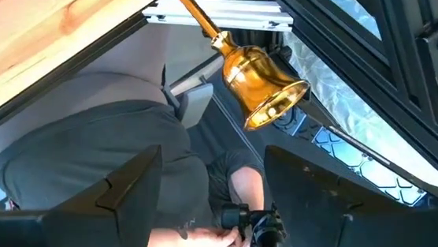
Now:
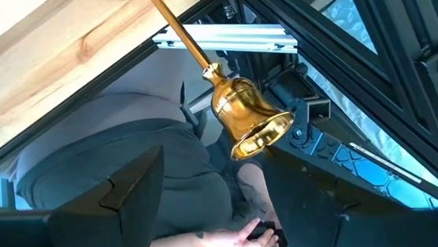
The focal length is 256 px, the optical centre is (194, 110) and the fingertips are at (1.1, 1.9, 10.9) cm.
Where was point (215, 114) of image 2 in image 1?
[227, 84]
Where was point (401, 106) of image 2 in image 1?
[395, 84]
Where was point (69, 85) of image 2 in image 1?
[51, 58]
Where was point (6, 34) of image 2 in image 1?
out of view
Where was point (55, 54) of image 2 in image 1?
[37, 23]
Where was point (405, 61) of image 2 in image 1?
[407, 38]
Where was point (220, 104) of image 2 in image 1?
[233, 74]
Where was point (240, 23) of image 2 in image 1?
out of view
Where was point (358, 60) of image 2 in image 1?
[355, 39]
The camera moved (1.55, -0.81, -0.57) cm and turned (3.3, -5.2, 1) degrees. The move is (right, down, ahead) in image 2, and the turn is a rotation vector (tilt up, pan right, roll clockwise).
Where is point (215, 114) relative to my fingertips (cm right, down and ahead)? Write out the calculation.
In image 1: (227, 84)
Lens distortion: small
Corrected for the turn = (227, 84) rotated by (-3.3, 5.2, -1) degrees = (250, 98)
Parallax in x = 250 − 215 = 35 px
Pixels from centre = 250 − 194 = 56 px
Depth = (focal length × move right − pixels from centre × move ahead) ÷ parallax = (256 × 1.55 − 56 × (-0.57)) ÷ 35 = (396.8 − (-31.92)) ÷ 35 = 428.72 ÷ 35 = 12.2 cm
Right of the camera = (x − centre x) × depth ÷ focal length = (215 − 194) × 12.2 ÷ 256 = 1.0 cm
Down from the camera = (y − centre y) × depth ÷ focal length = (114 − 110) × 12.2 ÷ 256 = 0.2 cm
Offset = (right, down, depth) − fingertips = (1.0, 0.2, 12.2) − (1.1, 1.9, 10.9) = (-0.1, -1.7, 1.3) cm
Would closing now pinch that exact spot? no
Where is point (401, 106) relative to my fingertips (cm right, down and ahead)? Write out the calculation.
In image 1: (395, 84)
Lens distortion: small
Corrected for the turn = (395, 84) rotated by (-3.3, 5.2, -1) degrees = (434, 93)
Parallax in x = 434 − 401 = 33 px
Pixels from centre = 434 − 194 = 240 px
Depth = (focal length × move right − pixels from centre × move ahead) ÷ parallax = (256 × 1.55 − 240 × (-0.57)) ÷ 33 = (396.8 − (-136.8)) ÷ 33 = 533.6 ÷ 33 = 16.2 cm
Right of the camera ≈ 13.3 cm
Down from the camera ≈ -0.2 cm
Offset = (right, down, depth) − fingertips = (13.3, -0.2, 16.2) − (1.1, 1.9, 10.9) = (12.2, -2.1, 5.3) cm
Would closing now pinch that exact spot? no
